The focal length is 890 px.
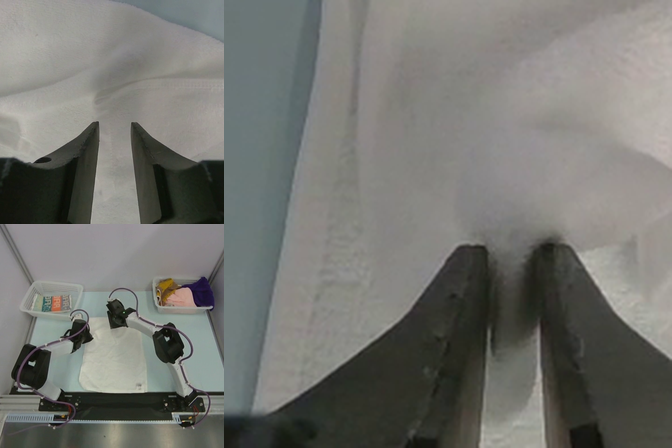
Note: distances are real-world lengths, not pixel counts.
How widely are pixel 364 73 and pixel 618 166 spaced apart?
5.6 cm

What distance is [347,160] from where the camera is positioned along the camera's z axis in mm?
165

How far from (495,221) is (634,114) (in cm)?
3.8

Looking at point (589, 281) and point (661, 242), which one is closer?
point (589, 281)

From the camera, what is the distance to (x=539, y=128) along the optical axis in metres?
0.175

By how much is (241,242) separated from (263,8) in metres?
0.044

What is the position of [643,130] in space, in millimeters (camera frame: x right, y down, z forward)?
(40, -20, 182)

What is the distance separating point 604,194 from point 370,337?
54 mm

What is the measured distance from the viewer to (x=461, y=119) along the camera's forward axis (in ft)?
0.559

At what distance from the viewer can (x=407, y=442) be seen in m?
0.072

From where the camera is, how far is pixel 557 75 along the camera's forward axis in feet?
0.570

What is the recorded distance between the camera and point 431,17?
0.540 feet

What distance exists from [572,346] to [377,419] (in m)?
0.028

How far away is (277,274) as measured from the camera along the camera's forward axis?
17.1cm

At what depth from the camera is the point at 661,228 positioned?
7.27 inches

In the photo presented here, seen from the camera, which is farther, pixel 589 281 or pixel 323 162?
pixel 323 162

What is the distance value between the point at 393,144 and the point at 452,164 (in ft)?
0.040

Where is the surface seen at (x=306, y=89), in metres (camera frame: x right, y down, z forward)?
(-0.027, -0.025, 0.168)

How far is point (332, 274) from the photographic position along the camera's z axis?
170mm

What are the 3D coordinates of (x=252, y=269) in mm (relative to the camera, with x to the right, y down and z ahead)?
(-37, 8, 171)
